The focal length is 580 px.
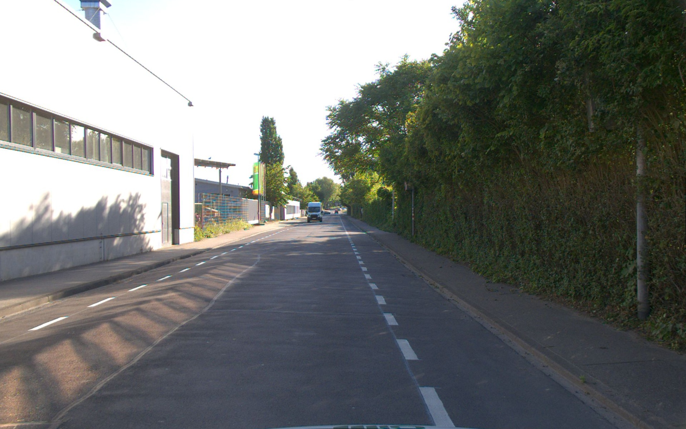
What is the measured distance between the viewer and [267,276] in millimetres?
12467

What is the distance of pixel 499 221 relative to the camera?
45.3 ft

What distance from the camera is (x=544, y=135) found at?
969 cm

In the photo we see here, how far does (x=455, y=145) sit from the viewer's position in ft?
39.4

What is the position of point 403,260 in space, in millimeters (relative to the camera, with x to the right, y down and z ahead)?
(1687, 1451, 17675)

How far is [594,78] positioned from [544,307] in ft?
10.8

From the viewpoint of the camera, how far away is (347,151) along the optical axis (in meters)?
34.6

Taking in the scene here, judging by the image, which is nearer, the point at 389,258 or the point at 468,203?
the point at 468,203

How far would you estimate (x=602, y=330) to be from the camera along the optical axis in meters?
7.06

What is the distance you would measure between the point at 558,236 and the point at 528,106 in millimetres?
2332

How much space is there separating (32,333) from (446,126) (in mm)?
9711

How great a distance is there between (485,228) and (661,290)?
7.98 m

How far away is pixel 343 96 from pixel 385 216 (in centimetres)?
1703

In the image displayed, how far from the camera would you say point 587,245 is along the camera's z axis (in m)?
8.95

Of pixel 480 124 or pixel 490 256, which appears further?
pixel 490 256

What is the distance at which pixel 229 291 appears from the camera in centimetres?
1042

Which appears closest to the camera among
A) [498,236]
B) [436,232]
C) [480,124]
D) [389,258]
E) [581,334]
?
[581,334]

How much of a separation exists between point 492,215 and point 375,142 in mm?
16479

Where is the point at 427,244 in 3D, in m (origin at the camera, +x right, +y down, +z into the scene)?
(3.22, 1.29, 23.43)

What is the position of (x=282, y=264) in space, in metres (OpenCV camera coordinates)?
(-1.75, 1.36, 15.33)

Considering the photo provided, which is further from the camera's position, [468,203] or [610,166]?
[468,203]

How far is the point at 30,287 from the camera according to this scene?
12431 millimetres

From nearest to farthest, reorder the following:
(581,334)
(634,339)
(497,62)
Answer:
(634,339)
(581,334)
(497,62)
